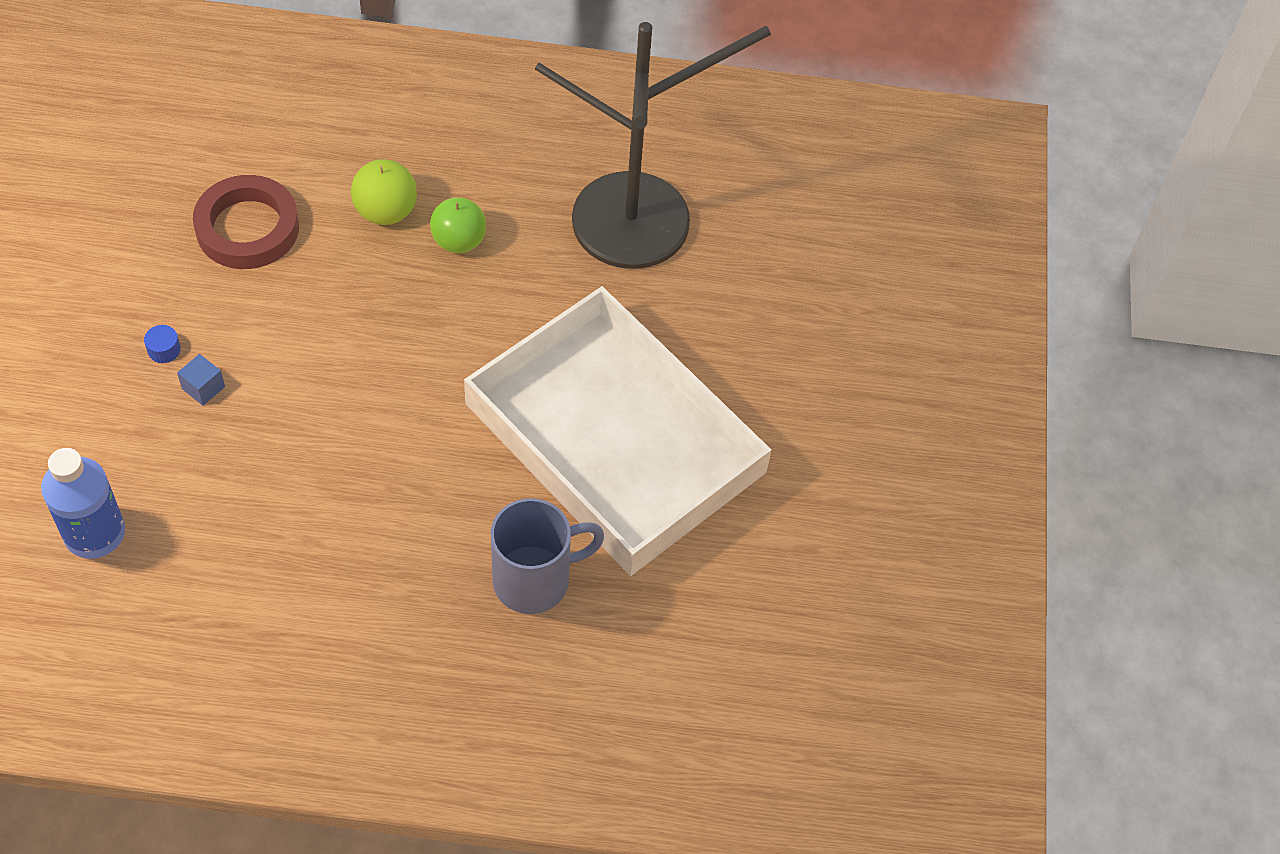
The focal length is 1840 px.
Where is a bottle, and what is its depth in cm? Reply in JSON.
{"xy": [82, 504], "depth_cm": 173.4}
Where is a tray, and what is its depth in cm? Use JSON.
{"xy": [616, 428], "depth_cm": 192.2}
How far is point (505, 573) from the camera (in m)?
1.75
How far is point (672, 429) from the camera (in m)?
1.93
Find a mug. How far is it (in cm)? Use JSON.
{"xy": [534, 545], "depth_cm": 184.1}
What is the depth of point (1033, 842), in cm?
171.3
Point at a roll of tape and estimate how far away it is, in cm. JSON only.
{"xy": [238, 194], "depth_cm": 204.3}
